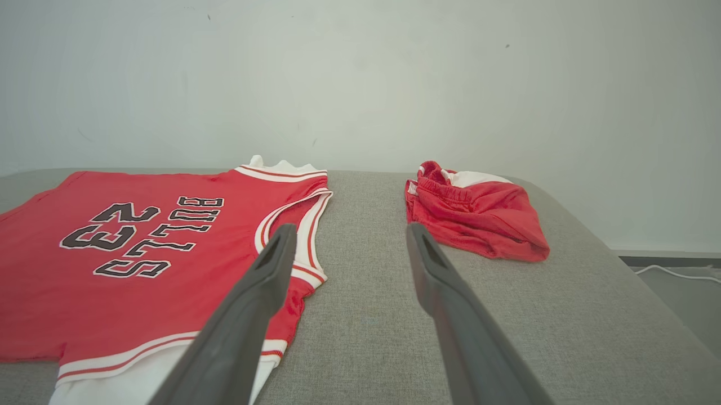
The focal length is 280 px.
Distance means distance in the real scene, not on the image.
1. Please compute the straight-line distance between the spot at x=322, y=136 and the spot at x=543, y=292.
0.491 m
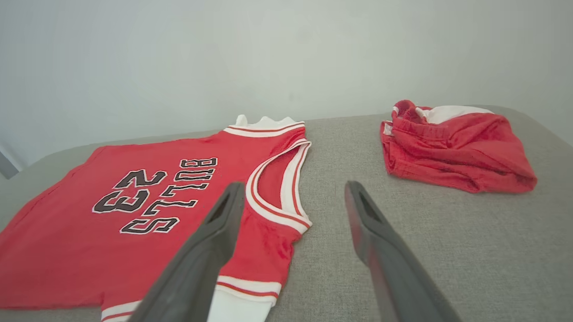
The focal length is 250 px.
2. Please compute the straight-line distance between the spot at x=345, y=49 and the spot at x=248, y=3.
0.220 m
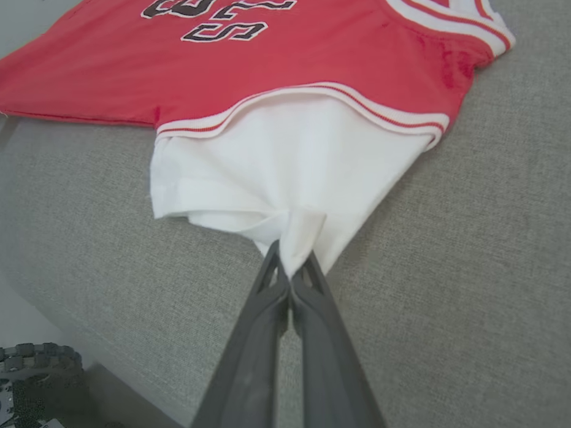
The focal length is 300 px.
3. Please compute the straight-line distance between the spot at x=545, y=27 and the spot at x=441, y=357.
0.184 m
